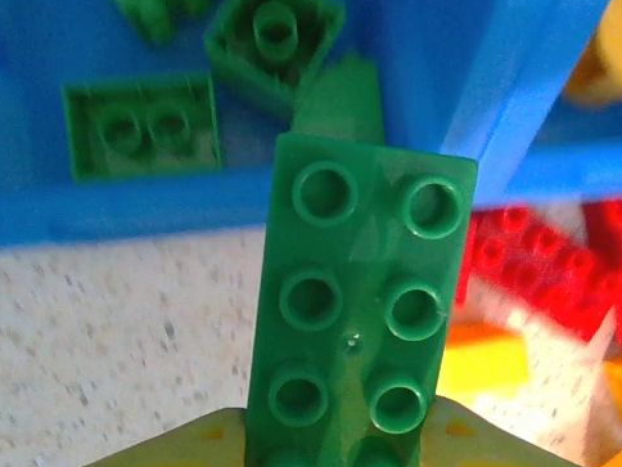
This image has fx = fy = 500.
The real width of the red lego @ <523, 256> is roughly 2.8 centimetres.
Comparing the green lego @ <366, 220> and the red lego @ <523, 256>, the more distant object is the red lego.
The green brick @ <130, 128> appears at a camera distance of 16.7 centimetres.
